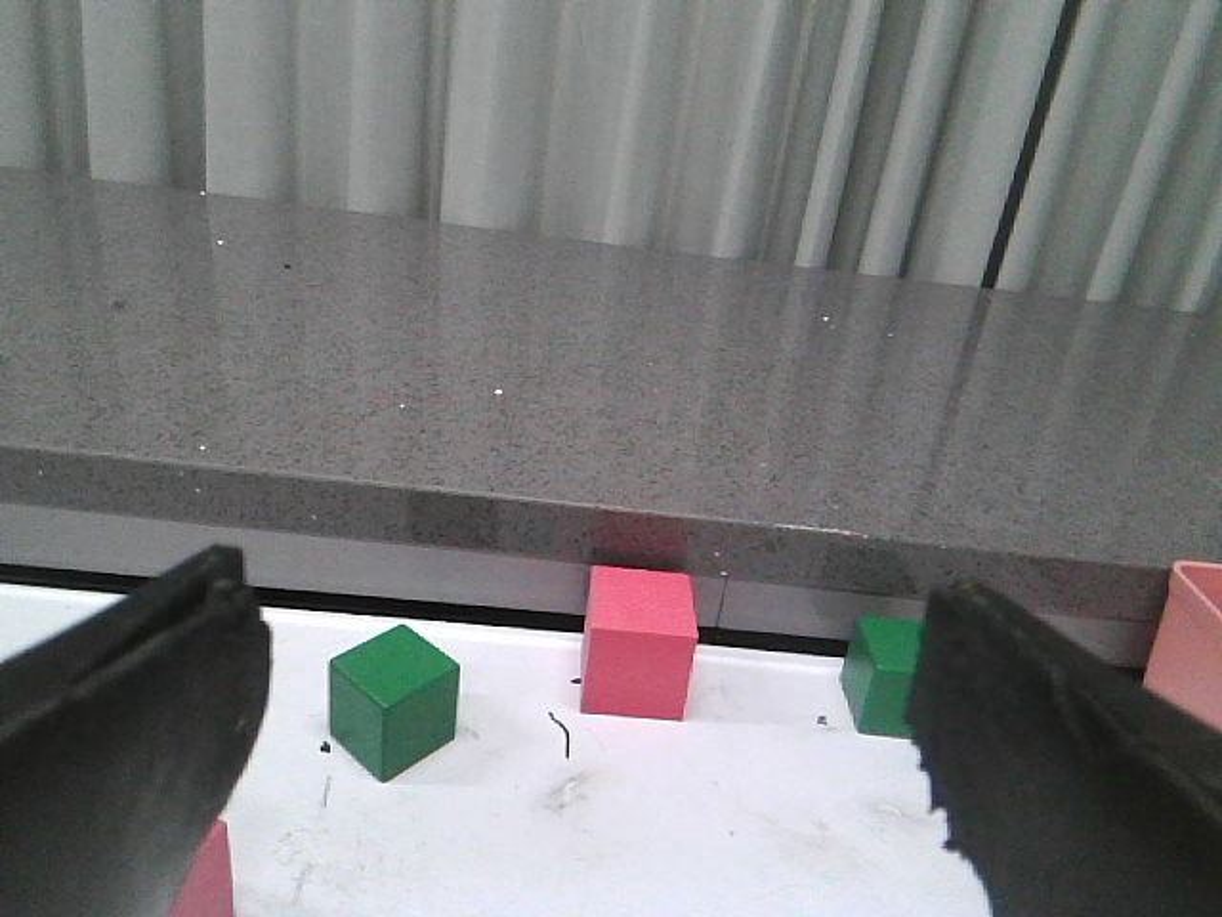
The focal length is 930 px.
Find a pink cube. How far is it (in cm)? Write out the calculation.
Location: (638, 648)
Edges: (633, 714), (647, 572)
Size in pixels = √((647 − 633)² + (714 − 572)²) = 143 px
Physical size ≈ 8.0 cm
Depth = focal length × physical size / size in pixels = 930 × 8.0 / 143 = 52.0 cm
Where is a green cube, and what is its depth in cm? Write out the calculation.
Location: (392, 682)
Edges: (335, 735), (453, 661)
Size in pixels = √((453 − 335)² + (735 − 661)²) = 139 px
Physical size ≈ 7.1 cm
Depth = focal length × physical size / size in pixels = 930 × 7.1 / 139 = 47.5 cm
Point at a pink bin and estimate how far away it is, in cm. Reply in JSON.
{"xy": [1186, 658], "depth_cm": 54.1}
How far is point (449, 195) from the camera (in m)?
1.126
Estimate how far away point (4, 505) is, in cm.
55.8
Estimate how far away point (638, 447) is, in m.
0.631
